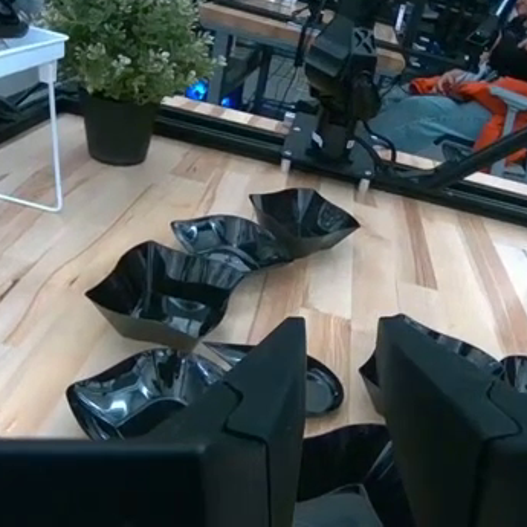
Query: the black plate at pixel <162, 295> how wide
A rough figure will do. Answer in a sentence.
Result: The true width of the black plate at pixel <162, 295> is 3 in.
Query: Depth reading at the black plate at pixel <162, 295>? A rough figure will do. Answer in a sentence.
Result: The range from the camera to the black plate at pixel <162, 295> is 15 in.
